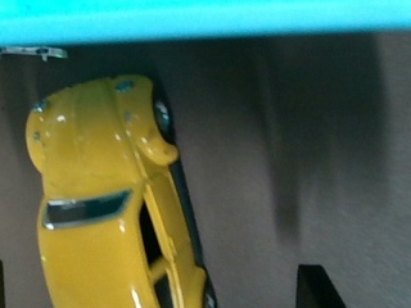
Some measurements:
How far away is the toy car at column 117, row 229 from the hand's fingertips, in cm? approximately 3 cm
